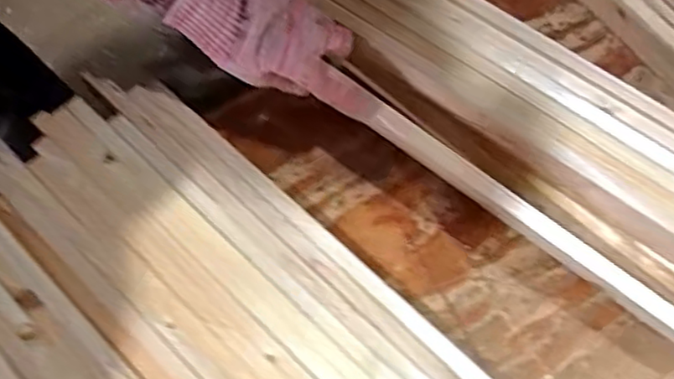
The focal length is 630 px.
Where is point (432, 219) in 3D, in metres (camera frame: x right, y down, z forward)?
(0.084, 0.027, 0.554)

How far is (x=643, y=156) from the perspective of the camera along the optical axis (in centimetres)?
49.6

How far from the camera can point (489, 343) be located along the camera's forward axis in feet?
1.681

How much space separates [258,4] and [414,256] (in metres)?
0.239

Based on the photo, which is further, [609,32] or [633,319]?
[609,32]

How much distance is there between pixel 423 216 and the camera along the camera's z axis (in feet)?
1.821

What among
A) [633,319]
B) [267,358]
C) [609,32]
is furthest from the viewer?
[609,32]

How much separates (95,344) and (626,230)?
42.1cm

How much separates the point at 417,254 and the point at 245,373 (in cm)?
17.8

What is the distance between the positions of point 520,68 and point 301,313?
0.266m

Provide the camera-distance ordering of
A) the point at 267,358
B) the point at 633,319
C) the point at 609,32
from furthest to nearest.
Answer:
the point at 609,32 > the point at 633,319 > the point at 267,358

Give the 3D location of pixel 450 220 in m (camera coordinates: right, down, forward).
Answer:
(0.100, 0.028, 0.554)

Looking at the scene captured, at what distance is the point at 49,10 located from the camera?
1361 mm

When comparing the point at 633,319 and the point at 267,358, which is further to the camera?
the point at 633,319

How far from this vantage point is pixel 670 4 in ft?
1.940

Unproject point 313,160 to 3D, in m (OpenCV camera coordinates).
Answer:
(-0.021, -0.025, 0.577)

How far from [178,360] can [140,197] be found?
139mm

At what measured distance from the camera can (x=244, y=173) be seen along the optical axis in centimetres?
52.8

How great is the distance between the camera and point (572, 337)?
513 millimetres

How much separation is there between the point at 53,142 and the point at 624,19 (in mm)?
534

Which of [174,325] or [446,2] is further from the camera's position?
[446,2]

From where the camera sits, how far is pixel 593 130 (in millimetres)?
503

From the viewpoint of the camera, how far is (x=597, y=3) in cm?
62.6
